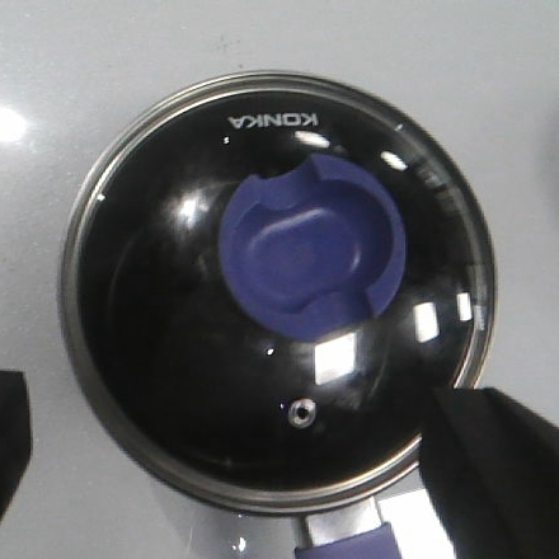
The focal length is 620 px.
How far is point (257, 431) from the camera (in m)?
0.219
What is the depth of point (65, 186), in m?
0.331
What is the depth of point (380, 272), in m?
0.197
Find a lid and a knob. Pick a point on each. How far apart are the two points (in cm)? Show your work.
Lid: at (275, 292), depth: about 19.2 cm
Knob: at (313, 248), depth: about 19.9 cm
Difference across the image: about 1.9 cm
Depth difference = 19.9 - 19.2 = 0.7 cm
Distance = sqrt(difference across the image^2 + depth difference^2) = sqrt(1.9^2 + 0.7^2) = 2.0 cm
